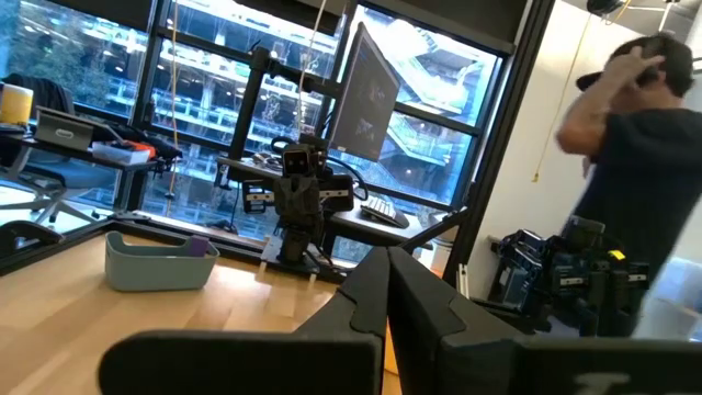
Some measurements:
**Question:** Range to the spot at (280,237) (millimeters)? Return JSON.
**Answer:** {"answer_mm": 891}

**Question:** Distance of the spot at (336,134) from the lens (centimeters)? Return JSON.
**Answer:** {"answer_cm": 109.6}

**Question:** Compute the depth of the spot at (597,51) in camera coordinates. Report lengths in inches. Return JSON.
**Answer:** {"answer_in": 121.0}

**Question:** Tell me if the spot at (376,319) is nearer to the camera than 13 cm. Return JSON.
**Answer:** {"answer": true}

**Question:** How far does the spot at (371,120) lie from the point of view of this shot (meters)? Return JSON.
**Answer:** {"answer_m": 1.333}

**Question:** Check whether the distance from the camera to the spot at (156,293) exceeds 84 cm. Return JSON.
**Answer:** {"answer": false}

